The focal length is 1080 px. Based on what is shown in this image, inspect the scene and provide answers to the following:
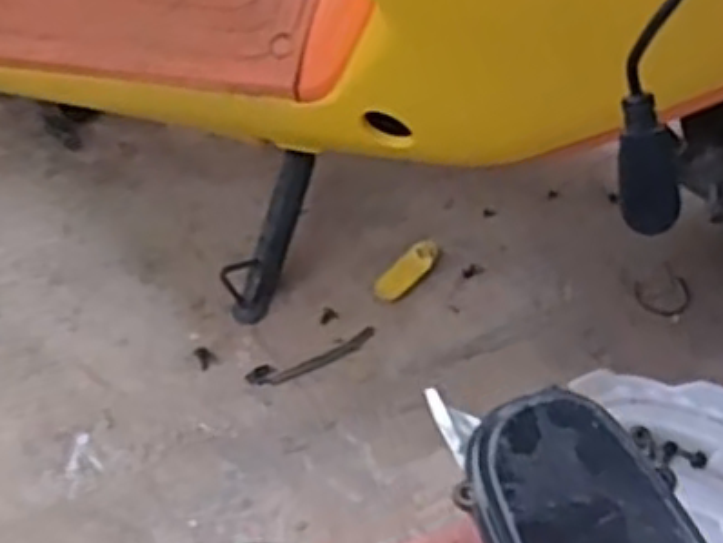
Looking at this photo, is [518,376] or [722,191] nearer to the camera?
[722,191]

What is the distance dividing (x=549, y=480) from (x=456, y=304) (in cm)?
69.5

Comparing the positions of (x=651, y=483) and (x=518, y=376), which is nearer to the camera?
(x=651, y=483)

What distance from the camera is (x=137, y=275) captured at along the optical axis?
1024 millimetres

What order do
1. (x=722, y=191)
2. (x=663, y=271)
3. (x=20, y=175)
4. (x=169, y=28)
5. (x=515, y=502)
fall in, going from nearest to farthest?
(x=515, y=502), (x=722, y=191), (x=169, y=28), (x=663, y=271), (x=20, y=175)

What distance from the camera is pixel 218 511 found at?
864 mm

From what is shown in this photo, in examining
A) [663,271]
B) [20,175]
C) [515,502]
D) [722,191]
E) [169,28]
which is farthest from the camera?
[20,175]

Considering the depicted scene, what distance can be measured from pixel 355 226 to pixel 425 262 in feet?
0.28

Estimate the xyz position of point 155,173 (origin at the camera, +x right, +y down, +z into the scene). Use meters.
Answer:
(-0.203, -0.096, 1.093)

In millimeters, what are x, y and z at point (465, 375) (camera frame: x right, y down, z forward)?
(92, 91, 943)

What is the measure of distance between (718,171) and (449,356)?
0.29m

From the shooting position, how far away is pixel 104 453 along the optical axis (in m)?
0.91

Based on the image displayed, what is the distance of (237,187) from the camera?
3.467 ft

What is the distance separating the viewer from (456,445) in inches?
12.04

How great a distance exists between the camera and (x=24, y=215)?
108.1 cm

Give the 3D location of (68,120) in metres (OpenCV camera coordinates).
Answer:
(-0.303, -0.155, 1.154)

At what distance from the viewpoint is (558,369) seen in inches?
37.10

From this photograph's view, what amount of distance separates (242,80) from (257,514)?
341 mm

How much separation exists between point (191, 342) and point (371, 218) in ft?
0.69

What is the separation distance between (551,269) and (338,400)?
0.24 m

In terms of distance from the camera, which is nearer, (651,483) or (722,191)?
(651,483)

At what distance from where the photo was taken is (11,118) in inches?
45.75

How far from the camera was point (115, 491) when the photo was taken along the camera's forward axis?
34.68 inches
